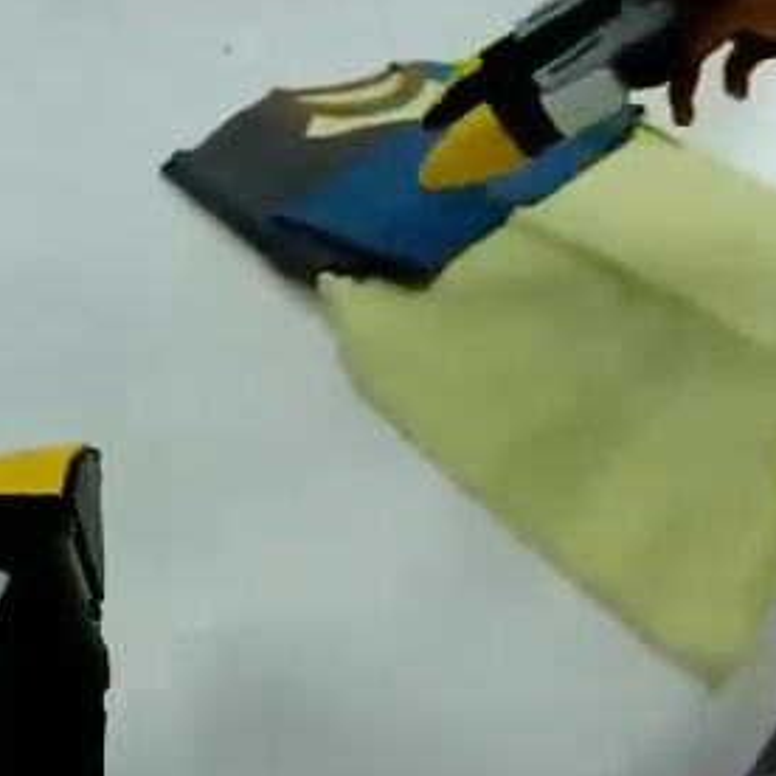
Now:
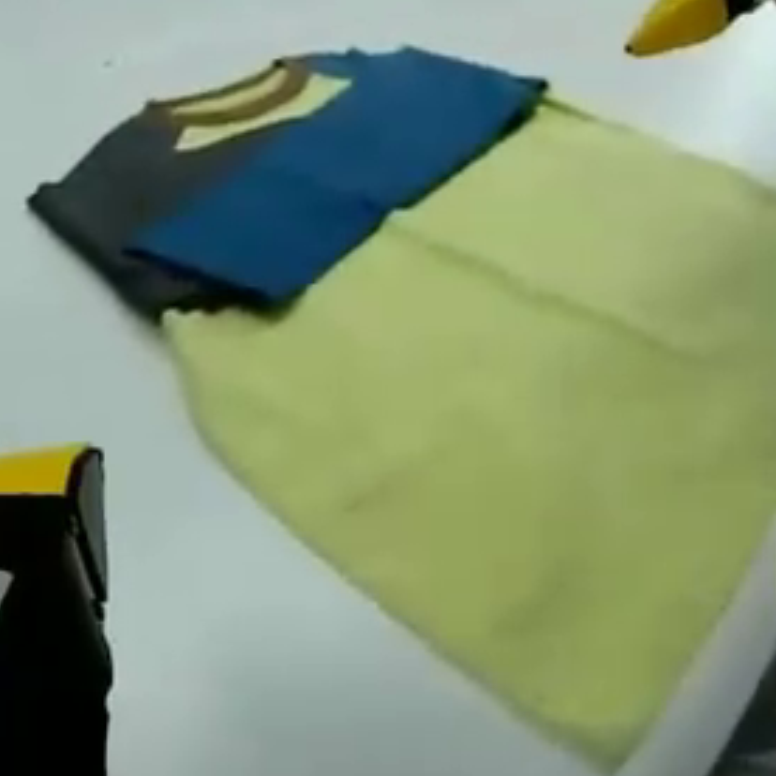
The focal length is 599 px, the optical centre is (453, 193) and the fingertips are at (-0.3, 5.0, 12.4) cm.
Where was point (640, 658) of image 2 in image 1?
[740, 600]
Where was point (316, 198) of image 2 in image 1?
[447, 189]
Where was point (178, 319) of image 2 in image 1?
[334, 282]
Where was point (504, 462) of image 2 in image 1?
[625, 427]
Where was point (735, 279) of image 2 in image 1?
out of view
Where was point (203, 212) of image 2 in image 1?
[341, 192]
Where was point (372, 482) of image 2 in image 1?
[518, 440]
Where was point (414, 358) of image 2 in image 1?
[545, 334]
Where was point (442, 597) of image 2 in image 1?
[580, 539]
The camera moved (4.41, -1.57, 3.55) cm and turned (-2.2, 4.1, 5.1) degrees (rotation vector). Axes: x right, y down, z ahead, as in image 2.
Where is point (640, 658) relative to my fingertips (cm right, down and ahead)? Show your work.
Same point in image 1: (740, 600)
Lens distortion: too large to triangulate
Estimated depth ~ 13.9 cm
Right of the camera ~ 5.9 cm
Down from the camera ~ 14.7 cm
Offset = (right, down, depth) - fingertips = (5.9, 14.7, 13.9) - (-0.3, 5.0, 12.4) = (6.2, 9.7, 1.5) cm
Between the fingers? no
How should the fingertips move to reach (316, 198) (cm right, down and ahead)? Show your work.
Same point in image 1: (447, 189)
Lens distortion: small
Corrected for the turn = (447, 189) rotated by (2.2, -4.1, -5.1) degrees = (403, 168)
Shift in x = 403 - 316 = 87 px
Pixels from centre = 403 - 453 = -50 px
Depth = (focal length * move right - pixels from centre * move ahead) / shift = (599 * 4.41 - (-50) * 3.55) / 87 = (2641.59 - (-177.5)) / 87 = 2819.09 / 87 = 32.4 cm
Right of the camera = (x - centre x) * depth / focal length = (316 - 453) * 32.4 / 599 = -7.4 cm
Down from the camera = (y - centre y) * depth / focal length = (198 - 193) * 32.4 / 599 = 0.3 cm
Offset = (right, down, depth) - fingertips = (-7.4, 0.3, 32.4) - (-0.3, 5.0, 12.4) = (-7.1, -4.7, 20.0) cm
Between the fingers? no
